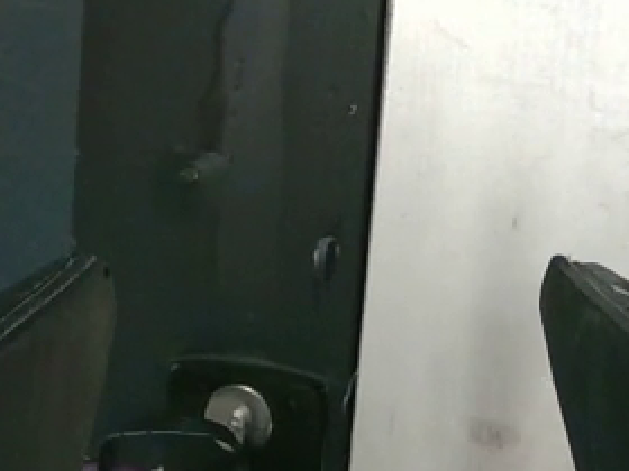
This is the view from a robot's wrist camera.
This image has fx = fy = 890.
farther item, the surface at <412, 84> vs the surface at <102, 425> = The surface at <102, 425>.
the surface at <344, 180> camera range = 361 millimeters.
the surface at <162, 41> z distance from camera = 372 millimeters.
direct distance the surface at <389, 90>–the surface at <102, 425> = 201 millimeters.
the surface at <389, 90> distance to camera = 349 millimeters.
